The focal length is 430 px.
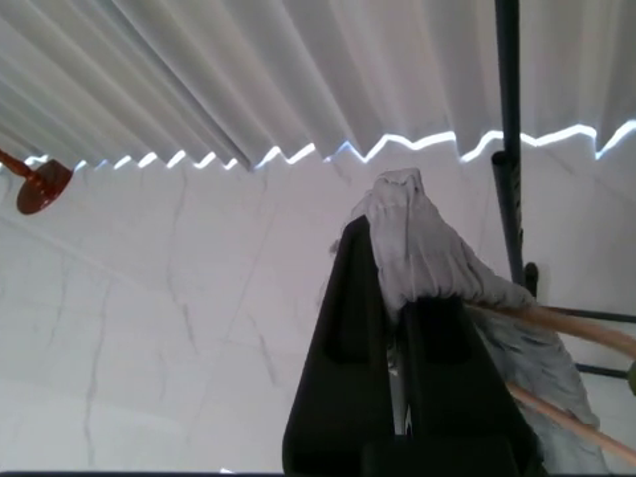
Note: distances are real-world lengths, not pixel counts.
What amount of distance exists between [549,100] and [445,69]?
1.170ft

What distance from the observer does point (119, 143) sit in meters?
2.162

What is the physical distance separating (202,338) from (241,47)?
1.001m

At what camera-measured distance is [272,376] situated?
1369mm

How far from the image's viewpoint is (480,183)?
141.4 cm

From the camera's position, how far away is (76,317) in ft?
6.129

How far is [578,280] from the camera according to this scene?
1.130m

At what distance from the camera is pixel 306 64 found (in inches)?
54.94

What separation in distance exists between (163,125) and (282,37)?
81.3cm

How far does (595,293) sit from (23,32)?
205.4 centimetres

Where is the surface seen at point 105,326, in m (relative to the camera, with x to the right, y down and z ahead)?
(-0.855, 0.356, 1.772)

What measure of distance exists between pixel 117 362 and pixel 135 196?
0.860 metres

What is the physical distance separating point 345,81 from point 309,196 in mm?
473

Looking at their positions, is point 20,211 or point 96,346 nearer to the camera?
point 96,346

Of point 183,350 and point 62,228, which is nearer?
point 183,350

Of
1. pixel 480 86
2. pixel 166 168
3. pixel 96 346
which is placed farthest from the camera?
pixel 166 168

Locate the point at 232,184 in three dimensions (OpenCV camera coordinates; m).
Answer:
(-0.373, -0.238, 1.920)

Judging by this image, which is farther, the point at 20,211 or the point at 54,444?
the point at 20,211

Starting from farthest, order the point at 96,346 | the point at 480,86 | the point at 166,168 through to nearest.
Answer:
the point at 166,168, the point at 96,346, the point at 480,86

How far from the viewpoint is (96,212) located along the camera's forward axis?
2.228 meters

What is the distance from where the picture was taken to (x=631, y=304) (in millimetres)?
1052

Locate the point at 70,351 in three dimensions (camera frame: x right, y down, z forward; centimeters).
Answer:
(-98.8, 45.5, 176.6)

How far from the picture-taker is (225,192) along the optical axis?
1913mm
